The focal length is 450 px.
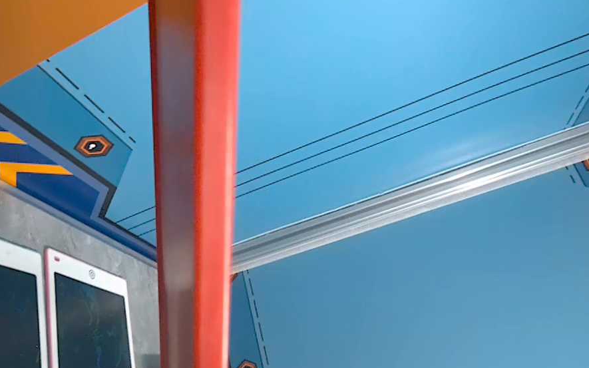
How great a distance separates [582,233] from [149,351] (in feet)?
2.42

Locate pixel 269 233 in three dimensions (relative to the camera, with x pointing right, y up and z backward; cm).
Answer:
(-5.8, -9.7, -90.5)

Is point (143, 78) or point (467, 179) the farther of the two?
point (467, 179)

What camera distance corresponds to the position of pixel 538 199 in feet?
2.86

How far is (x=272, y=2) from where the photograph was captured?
439 millimetres

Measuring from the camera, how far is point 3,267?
0.43 metres

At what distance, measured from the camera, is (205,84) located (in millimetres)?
54

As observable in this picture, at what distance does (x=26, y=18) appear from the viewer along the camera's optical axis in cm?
36.0

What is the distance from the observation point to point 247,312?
88.7cm

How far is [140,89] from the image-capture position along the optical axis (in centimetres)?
47.3

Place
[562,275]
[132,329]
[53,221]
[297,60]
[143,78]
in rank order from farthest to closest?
[562,275] → [132,329] → [53,221] → [297,60] → [143,78]

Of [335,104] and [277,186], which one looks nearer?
[335,104]

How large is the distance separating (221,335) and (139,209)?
0.67m

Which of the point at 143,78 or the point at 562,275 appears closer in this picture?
the point at 143,78

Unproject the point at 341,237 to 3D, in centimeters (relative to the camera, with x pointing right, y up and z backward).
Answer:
(8.2, -10.2, -90.4)

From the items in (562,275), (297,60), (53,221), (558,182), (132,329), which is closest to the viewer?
(297,60)

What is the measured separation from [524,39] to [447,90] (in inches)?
3.69

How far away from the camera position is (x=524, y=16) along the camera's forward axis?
22.68 inches

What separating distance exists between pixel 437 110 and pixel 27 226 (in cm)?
57.5

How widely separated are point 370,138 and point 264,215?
23.9cm

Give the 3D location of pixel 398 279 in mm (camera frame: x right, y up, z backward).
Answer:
(182, -169, -860)

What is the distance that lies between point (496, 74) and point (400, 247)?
33.5 cm

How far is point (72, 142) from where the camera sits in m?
0.50
